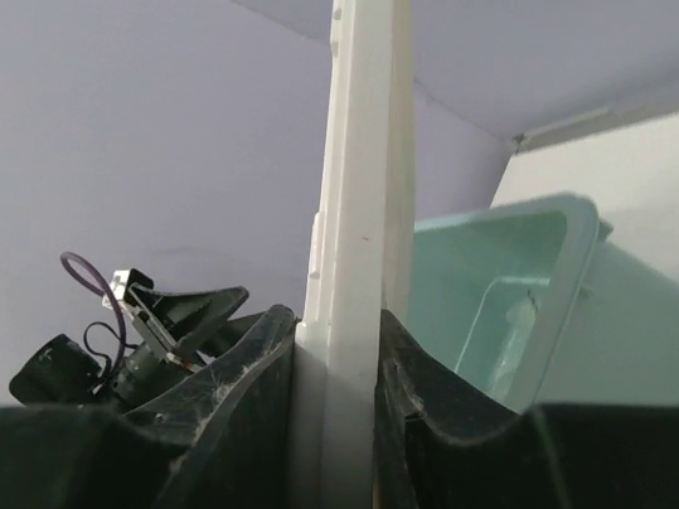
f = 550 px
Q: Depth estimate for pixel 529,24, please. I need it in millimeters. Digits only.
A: 515
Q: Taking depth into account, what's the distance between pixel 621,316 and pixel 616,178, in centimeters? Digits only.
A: 26.3
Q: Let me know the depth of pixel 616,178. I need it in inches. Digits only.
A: 20.1
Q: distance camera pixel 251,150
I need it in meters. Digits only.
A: 0.725
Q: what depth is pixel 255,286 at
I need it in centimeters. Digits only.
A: 72.4
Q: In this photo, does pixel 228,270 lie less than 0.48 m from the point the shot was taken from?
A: No
